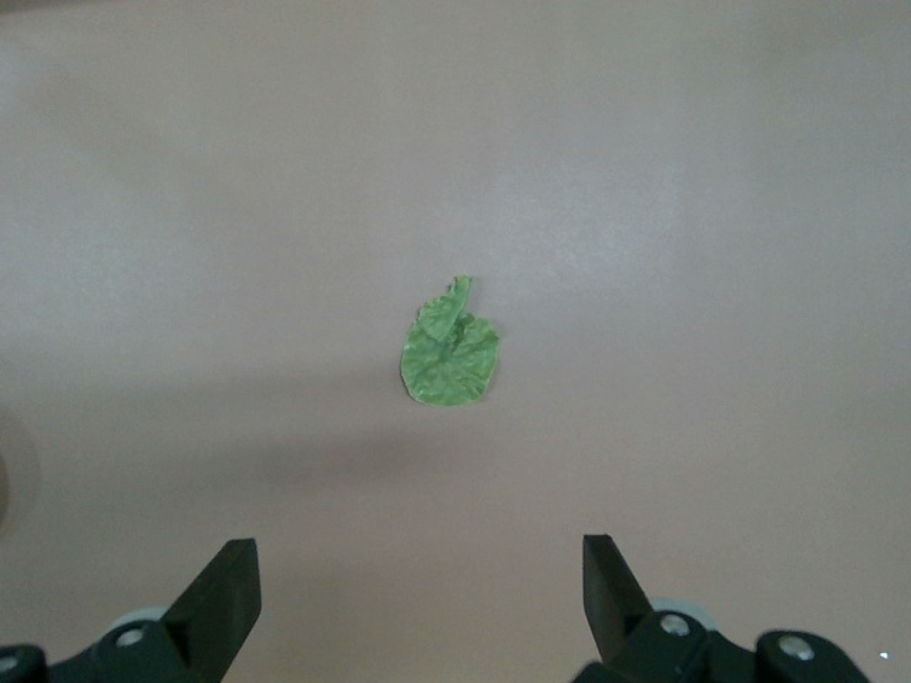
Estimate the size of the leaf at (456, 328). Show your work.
True size ≈ 14.5 cm
Edges: (437, 405), (469, 278)
Apparent size = √((469 - 437)² + (405 - 278)²) = 131 px
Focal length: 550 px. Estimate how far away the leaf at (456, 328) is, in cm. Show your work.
Distance from the camera = focal length · true size / apparent size = 550 · 14.5 / 131 = 60.9 cm
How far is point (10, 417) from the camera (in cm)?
63.1
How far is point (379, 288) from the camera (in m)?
0.608
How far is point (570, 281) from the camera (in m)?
0.602
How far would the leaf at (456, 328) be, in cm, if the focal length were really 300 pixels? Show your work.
Distance from the camera = focal length · true size / apparent size = 300 · 14.5 / 131 = 33.2 cm
